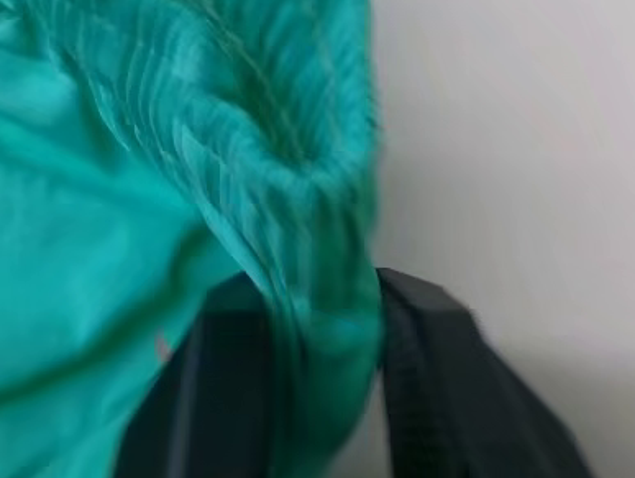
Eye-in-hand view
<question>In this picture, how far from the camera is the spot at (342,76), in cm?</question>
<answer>Around 8.8 cm</answer>
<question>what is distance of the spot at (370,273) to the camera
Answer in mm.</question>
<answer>Around 78 mm</answer>
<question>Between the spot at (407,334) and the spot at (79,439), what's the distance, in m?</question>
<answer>Around 0.059 m</answer>
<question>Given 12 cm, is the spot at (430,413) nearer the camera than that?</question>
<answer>Yes</answer>
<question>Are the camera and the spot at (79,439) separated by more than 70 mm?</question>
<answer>Yes</answer>
